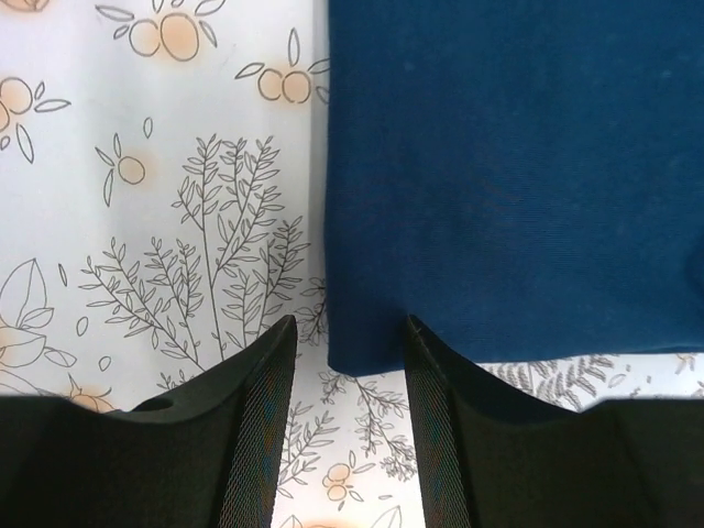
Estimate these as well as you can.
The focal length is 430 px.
Q1. So how far away from us is the spot at pixel 627,164 in this picture in centimeters? Use a full sentence.
A1. From the viewpoint of this photo, the spot at pixel 627,164 is 14.4 cm away.

Q2. Which is nearer to us in this shot, the spot at pixel 248,481 or the spot at pixel 312,180? Use a full sentence.
A2. Checking the spot at pixel 248,481 against the spot at pixel 312,180, the one with less depth is the spot at pixel 248,481.

Q3. Which one's nearer, the spot at pixel 436,429 or the spot at pixel 652,204? Use a full sentence.
A3. Of the two, the spot at pixel 436,429 and the spot at pixel 652,204, the one nearest the camera is the spot at pixel 436,429.

Q4. Tell me the distance between the spot at pixel 627,164 and the spot at pixel 312,180. (Unit: centimeters) Use a full sentence.
A4. Measured in 3D, the distance from the spot at pixel 627,164 to the spot at pixel 312,180 is 10.6 cm.

Q5. farther from camera: the spot at pixel 653,151 than the spot at pixel 510,435?
A5. yes

Q6. How distant is the spot at pixel 436,429 from the spot at pixel 652,204 in centimeters? Use a full sentence.
A6. Taking depth into account, the spot at pixel 652,204 and the spot at pixel 436,429 are 12.1 cm apart.

